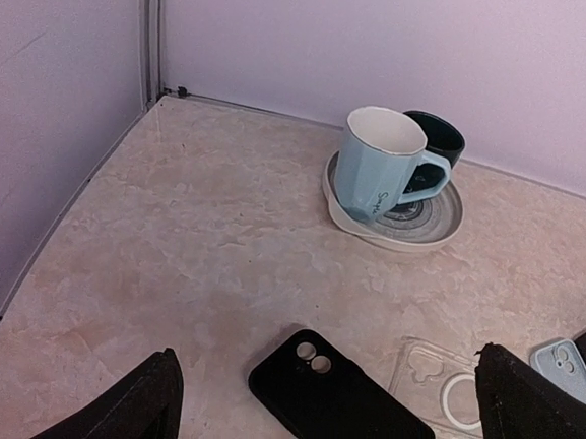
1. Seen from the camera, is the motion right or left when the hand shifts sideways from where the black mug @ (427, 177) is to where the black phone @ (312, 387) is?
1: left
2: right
1
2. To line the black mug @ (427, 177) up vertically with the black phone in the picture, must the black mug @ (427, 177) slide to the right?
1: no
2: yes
1
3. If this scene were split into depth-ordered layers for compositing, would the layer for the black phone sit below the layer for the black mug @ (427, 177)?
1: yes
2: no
2
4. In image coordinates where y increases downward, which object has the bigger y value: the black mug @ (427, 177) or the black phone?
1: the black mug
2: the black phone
2
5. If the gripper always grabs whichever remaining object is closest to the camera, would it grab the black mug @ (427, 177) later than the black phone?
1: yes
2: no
1
